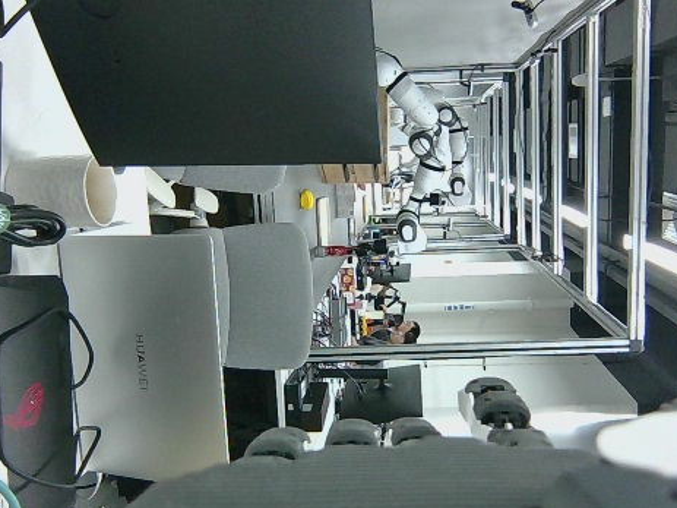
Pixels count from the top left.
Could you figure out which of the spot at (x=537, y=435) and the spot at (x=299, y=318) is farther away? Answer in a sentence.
It's the spot at (x=299, y=318).
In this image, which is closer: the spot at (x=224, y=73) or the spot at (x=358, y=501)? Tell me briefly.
Going with the spot at (x=358, y=501).
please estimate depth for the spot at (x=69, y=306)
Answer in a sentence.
It's about 32.1 inches away.
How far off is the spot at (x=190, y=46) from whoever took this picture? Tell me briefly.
Around 25.7 inches.
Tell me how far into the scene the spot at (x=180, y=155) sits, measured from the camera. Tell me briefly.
About 29.6 inches from the camera.
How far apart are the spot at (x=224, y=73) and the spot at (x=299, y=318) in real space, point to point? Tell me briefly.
Approximately 32.0 inches.
